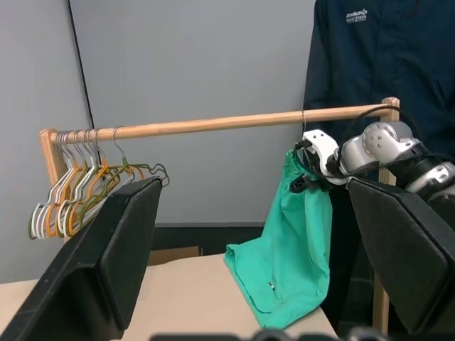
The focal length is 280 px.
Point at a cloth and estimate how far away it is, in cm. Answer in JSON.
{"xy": [279, 269], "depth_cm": 56.3}
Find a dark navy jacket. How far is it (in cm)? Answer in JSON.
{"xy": [378, 49], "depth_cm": 69.0}
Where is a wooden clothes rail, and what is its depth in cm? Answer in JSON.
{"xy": [52, 154], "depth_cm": 61.0}
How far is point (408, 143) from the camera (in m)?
0.364
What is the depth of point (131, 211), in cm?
7.5
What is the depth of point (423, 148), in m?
0.362
